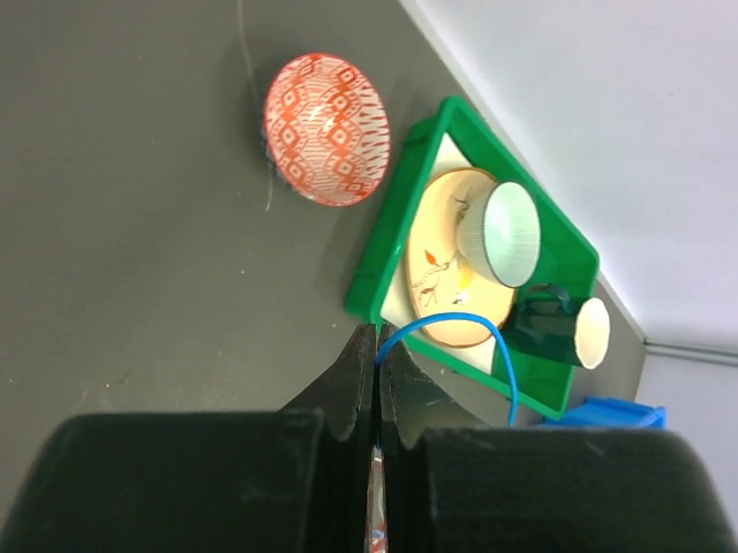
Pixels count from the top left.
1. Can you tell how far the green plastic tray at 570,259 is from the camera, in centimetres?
~66.0 centimetres
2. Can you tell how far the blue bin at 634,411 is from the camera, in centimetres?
~68.1 centimetres
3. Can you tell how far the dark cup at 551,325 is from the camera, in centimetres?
~52.5 centimetres
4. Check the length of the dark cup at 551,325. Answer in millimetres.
~118 millimetres
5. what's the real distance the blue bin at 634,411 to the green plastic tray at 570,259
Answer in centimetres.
~25.7 centimetres
